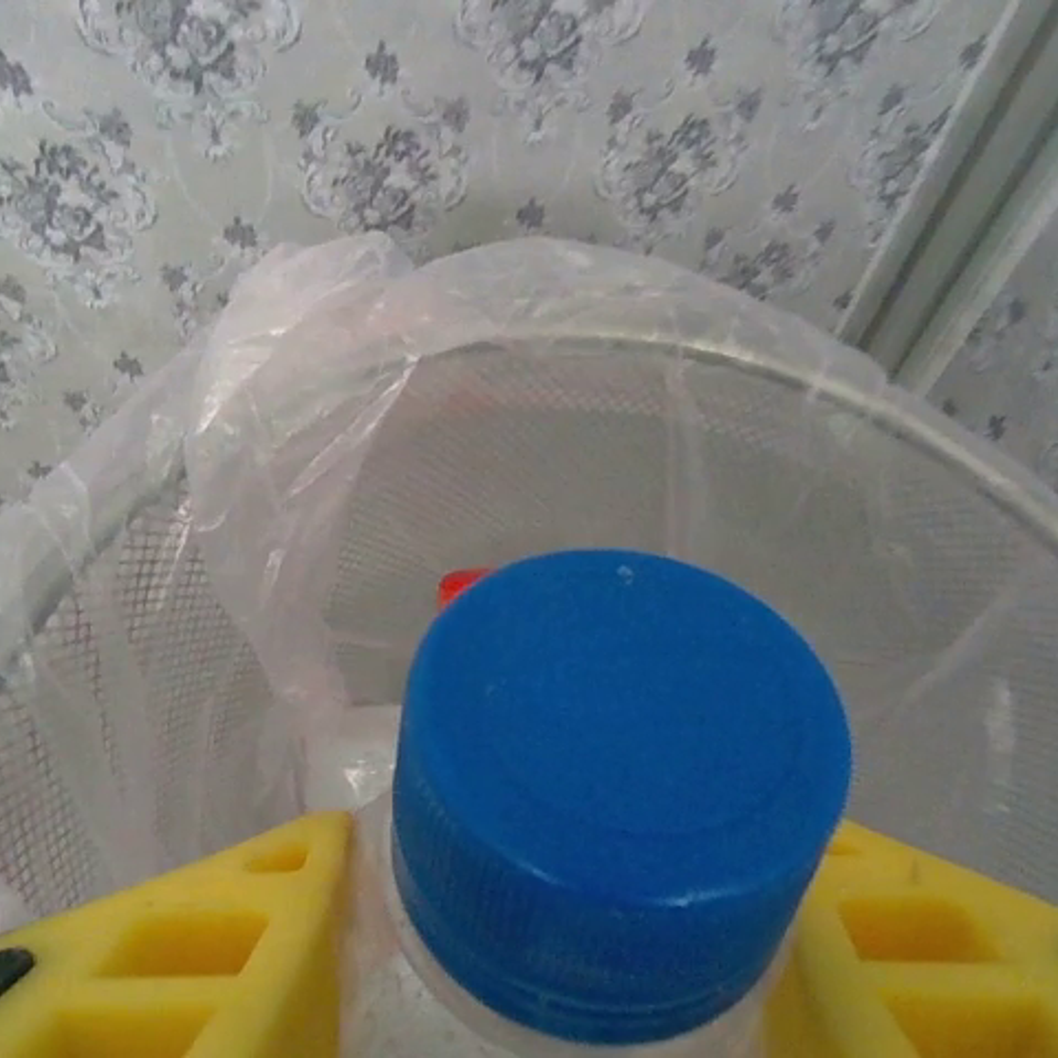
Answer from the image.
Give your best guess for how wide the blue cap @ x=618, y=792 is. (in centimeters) 3.1 centimeters
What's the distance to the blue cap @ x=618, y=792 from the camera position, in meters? 0.059 meters
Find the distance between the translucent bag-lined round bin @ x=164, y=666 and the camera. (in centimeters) 19.2 centimeters
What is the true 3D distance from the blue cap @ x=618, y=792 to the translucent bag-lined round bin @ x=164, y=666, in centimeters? 16.0 centimeters
